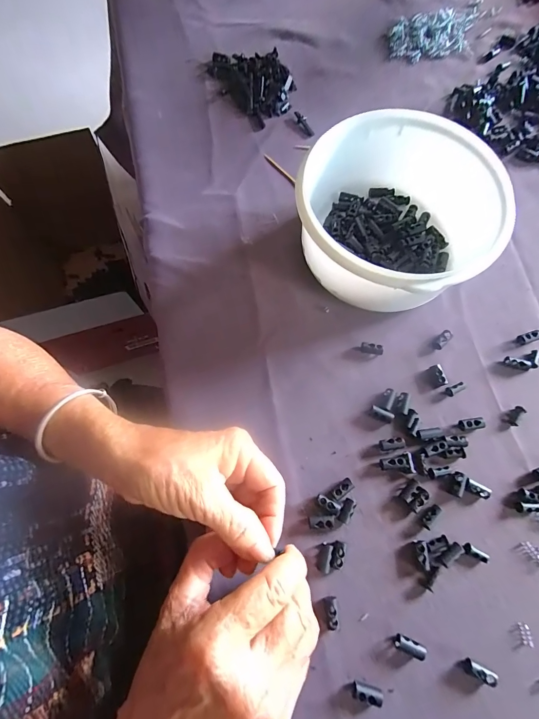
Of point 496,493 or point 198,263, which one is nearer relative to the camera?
point 496,493

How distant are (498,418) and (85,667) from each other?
361mm

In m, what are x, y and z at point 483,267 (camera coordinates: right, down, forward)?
(0.153, -0.066, 0.245)

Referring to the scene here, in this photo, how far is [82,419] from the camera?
218 mm

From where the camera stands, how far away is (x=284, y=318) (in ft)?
1.005

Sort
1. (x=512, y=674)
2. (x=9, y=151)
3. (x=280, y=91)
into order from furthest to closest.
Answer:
(x=9, y=151) → (x=280, y=91) → (x=512, y=674)

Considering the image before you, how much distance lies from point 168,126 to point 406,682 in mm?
535

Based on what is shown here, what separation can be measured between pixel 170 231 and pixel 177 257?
0.032 meters

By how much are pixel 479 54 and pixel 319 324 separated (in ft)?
1.304

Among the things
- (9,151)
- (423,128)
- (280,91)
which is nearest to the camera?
(423,128)

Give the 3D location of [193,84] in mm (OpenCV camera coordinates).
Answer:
(-88, -318, 395)

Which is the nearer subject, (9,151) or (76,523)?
(76,523)

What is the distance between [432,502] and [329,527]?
82 millimetres

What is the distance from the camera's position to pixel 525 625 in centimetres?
23.7

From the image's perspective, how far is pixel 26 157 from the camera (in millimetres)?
669

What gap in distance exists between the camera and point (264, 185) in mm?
353

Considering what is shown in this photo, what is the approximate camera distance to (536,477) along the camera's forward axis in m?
0.266

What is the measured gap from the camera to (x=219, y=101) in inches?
15.26

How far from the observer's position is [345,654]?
0.763 ft

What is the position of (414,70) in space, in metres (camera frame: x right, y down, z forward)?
(0.170, -0.339, 0.402)

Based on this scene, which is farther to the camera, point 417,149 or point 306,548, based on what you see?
point 417,149

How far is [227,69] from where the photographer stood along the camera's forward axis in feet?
1.302

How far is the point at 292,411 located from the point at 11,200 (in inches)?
32.11
